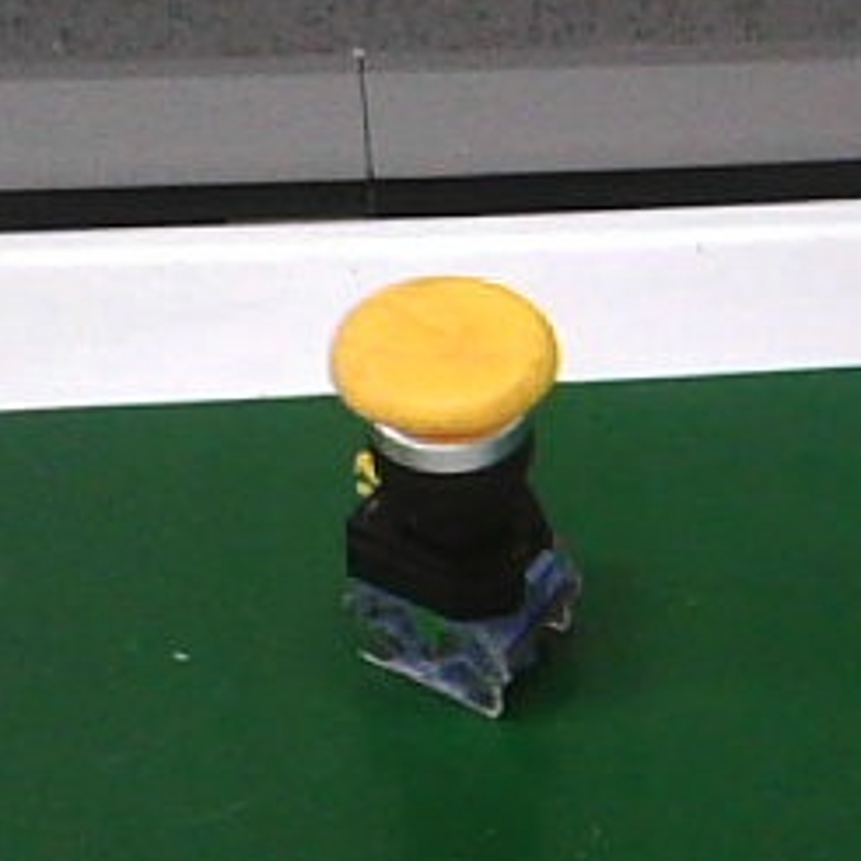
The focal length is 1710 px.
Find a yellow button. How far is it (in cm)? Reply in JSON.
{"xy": [439, 358], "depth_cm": 27.5}
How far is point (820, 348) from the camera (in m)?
0.51
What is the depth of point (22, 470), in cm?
36.9
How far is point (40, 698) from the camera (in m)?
0.33
